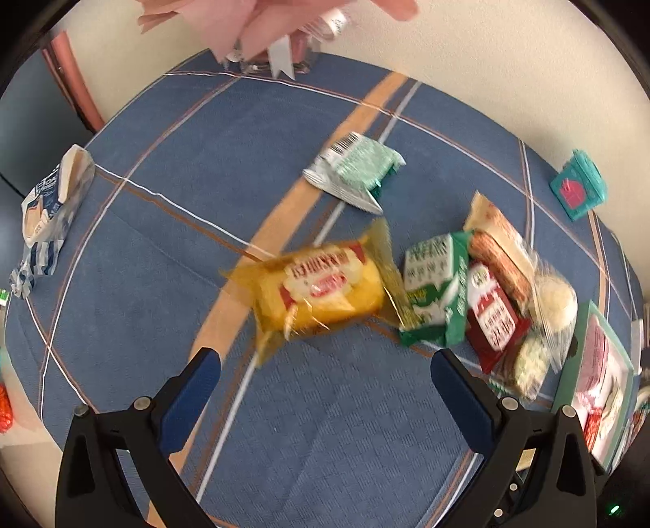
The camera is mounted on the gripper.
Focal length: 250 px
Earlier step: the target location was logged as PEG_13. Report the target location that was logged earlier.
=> PEG_13
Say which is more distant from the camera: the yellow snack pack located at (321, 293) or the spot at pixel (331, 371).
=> the spot at pixel (331, 371)
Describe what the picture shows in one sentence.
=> A black two-fingered gripper is positioned over a table with a blue striped cloth, on which several packaged snacks are scattered.
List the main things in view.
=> Snack packets, blue striped cloth, teal container, open box, pink wrapping, gripper jaws
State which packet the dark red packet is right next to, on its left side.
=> The dark red packet is next to a green and white packet.
